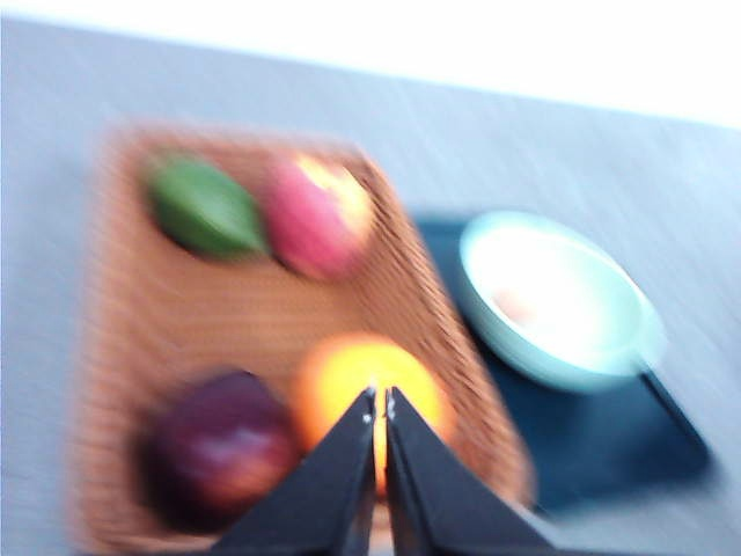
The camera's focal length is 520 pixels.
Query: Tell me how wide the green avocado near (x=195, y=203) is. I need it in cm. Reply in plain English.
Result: About 6.5 centimeters.
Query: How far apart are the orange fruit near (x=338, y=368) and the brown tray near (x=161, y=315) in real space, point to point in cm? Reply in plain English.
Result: That's roughly 12.1 centimeters.
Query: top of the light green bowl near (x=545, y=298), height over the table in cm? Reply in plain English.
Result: Its top is 6.1 centimeters up.
